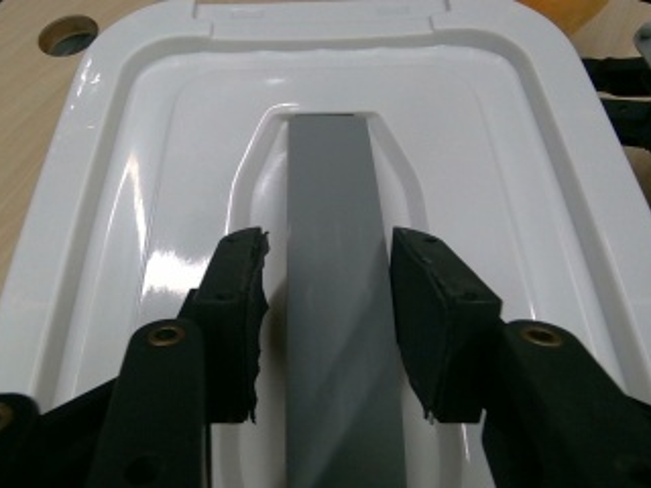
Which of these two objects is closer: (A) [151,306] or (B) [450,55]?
(A) [151,306]

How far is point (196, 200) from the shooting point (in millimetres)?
168

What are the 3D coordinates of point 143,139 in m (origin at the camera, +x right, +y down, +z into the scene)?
(-0.077, -0.044, 0.180)

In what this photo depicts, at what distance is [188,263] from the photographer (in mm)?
156

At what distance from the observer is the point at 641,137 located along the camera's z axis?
0.230 metres

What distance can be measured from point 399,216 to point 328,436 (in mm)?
96

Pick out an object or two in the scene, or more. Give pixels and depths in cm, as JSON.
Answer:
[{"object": "white lid", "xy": [112, 204], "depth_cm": 16.5}, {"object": "flat grey handle", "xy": [338, 306], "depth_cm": 10.7}]

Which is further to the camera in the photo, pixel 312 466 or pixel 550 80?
pixel 550 80

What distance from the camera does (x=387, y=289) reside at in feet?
0.364

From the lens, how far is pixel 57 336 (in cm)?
12.4

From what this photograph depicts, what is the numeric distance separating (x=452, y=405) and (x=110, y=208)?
0.460ft

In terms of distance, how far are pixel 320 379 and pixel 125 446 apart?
0.051 metres

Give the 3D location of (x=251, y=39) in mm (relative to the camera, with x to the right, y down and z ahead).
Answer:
(-34, -93, 198)

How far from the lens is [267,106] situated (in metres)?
0.189

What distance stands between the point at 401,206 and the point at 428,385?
94mm

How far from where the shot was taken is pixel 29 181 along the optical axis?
281 millimetres

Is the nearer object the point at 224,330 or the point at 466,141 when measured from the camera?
the point at 224,330

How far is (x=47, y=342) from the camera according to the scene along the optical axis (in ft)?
0.384
